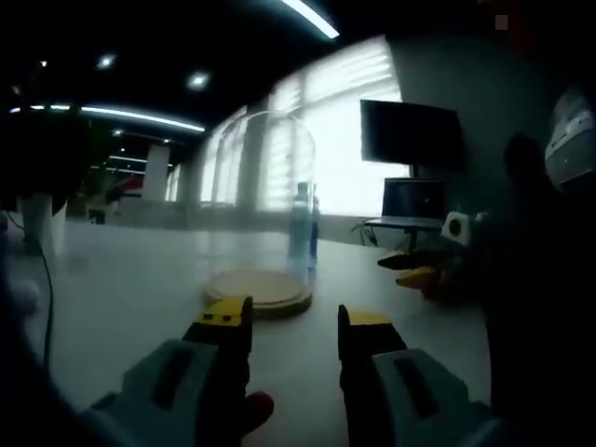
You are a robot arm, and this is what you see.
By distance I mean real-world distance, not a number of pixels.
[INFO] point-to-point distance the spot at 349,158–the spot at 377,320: 1.577 meters
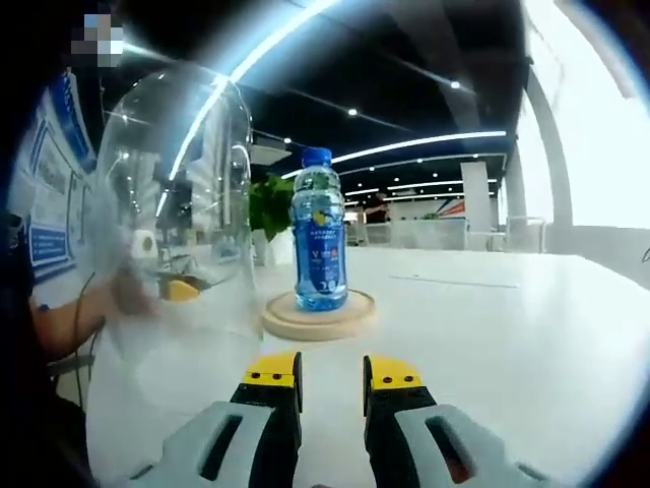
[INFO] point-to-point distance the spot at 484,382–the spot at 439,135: 4.227 meters
